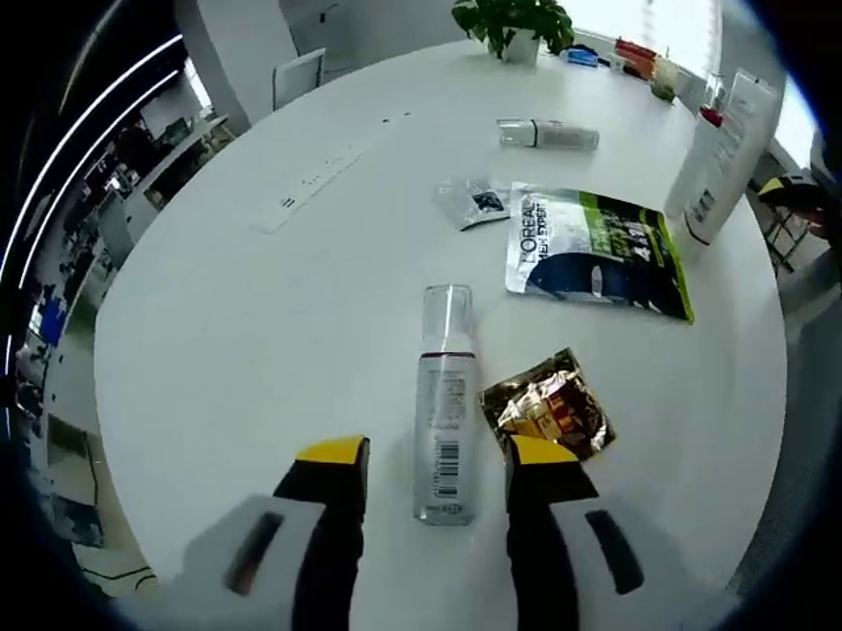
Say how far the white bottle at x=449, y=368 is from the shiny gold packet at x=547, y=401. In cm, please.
6.2 cm or so.

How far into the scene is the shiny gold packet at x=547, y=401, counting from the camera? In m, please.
That's 0.138 m.

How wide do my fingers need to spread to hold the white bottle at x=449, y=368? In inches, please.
roughly 1.1 in

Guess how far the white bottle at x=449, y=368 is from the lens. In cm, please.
About 12.8 cm from the camera.

